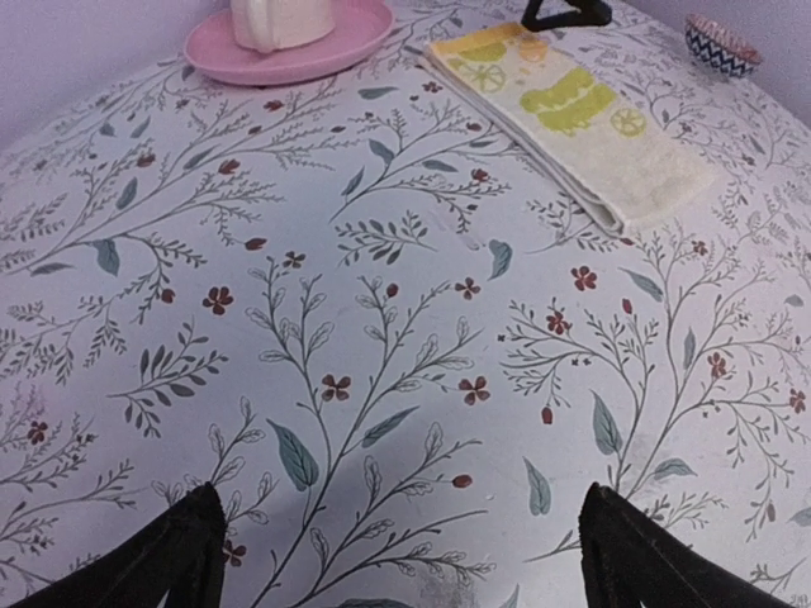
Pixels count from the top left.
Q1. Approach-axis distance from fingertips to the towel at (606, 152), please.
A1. 22.2 cm

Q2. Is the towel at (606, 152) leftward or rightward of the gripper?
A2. right

